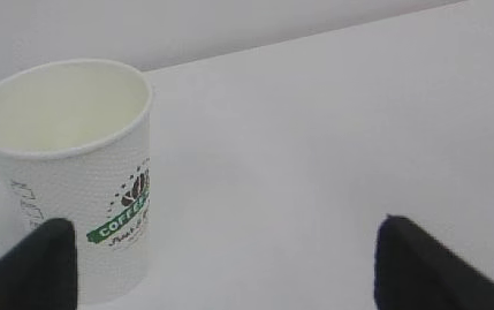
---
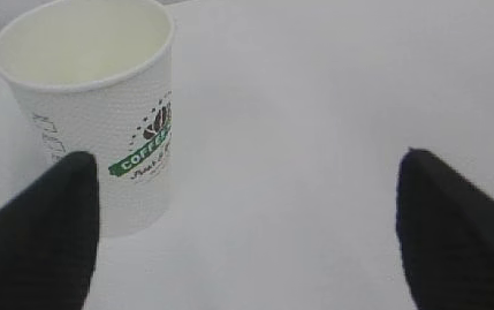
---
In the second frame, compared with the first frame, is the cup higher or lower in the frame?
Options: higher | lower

higher

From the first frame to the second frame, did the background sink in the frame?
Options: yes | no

no

